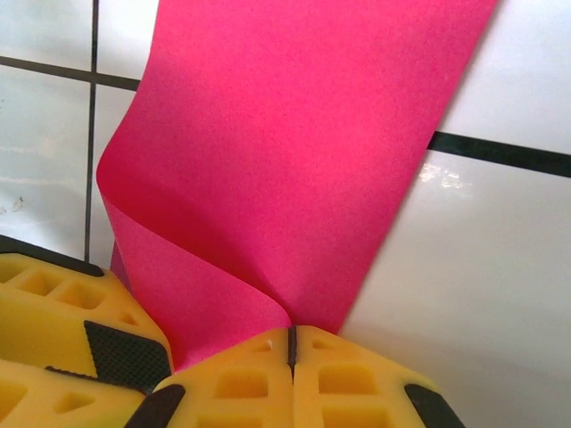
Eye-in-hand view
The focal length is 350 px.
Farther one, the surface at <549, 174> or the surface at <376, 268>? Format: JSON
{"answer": "surface at <376, 268>"}
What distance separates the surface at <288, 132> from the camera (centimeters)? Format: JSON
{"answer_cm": 9.0}
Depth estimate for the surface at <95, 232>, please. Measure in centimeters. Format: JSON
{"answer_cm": 14.7}
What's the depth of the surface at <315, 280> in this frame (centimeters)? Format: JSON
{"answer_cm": 9.0}
